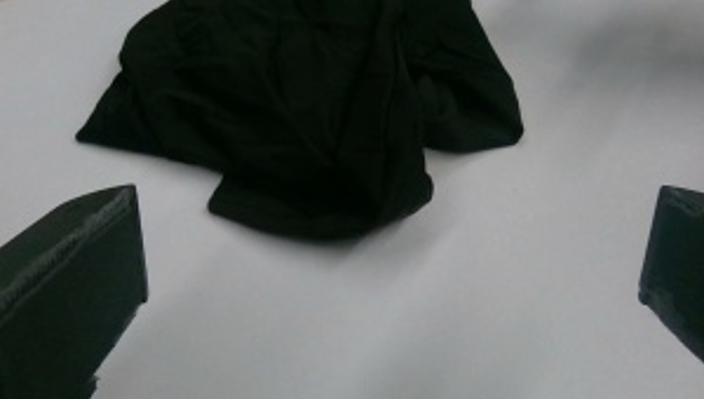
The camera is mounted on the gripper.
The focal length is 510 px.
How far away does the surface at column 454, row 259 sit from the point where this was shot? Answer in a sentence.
I'd say 23.4 centimetres.
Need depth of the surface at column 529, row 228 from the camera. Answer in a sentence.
That's 24.9 centimetres.
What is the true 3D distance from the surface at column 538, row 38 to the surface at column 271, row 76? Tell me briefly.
approx 22.5 centimetres
